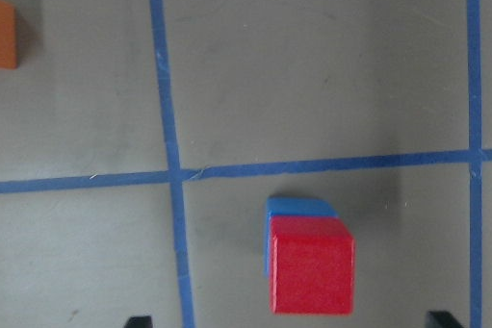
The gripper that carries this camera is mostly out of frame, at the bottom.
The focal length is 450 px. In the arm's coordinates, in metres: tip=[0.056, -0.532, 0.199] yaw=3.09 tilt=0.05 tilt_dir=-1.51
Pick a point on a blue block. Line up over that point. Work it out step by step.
Blue block: at (277, 206)
Where the gripper would land: (275, 250)
Error right in the image ≈ 0.004 m
Error up in the image ≈ 0.015 m
Image right, in the arm's axes = (cos(yaw), sin(yaw)) = (cos(3.09), sin(3.09)) = (-0.999, 0.052)
Image up, in the arm's axes = (-sin(yaw), cos(yaw)) = (-0.052, -0.999)
Move = error right × image right + error up × image up = 0.004 × (-0.999, 0.052) + 0.015 × (-0.052, -0.999) = (-0.005, -0.015) m
New position = tip + move = (0.056, -0.532) + (-0.005, -0.015) = (0.051, -0.547) m
Distance to move = √((-0.005)² + (-0.015)²) = 0.016 m
Lined up already (within 0.02 m)? 0.016 < 0.02, so yes
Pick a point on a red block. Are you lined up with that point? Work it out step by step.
Red block: at (312, 256)
Where the gripper would land: (275, 250)
Error right in the image ≈ 0.021 m
Error up in the image ≈ -0.004 m
Image right, in the arm's axes = (cos(yaw), sin(yaw)) = (cos(3.09), sin(3.09)) = (-0.999, 0.052)
Image up, in the arm's axes = (-sin(yaw), cos(yaw)) = (-0.052, -0.999)
Move = error right × image right + error up × image up = 0.021 × (-0.999, 0.052) + (-0.004) × (-0.052, -0.999) = (-0.021, 0.005) m
New position = tip + move = (0.056, -0.532) + (-0.021, 0.005) = (0.035, -0.527) m
Distance to move = √((-0.021)² + 0.005²) = 0.022 m
Lined up (within 0.02 m)? 0.022 ≥ 0.02, so no
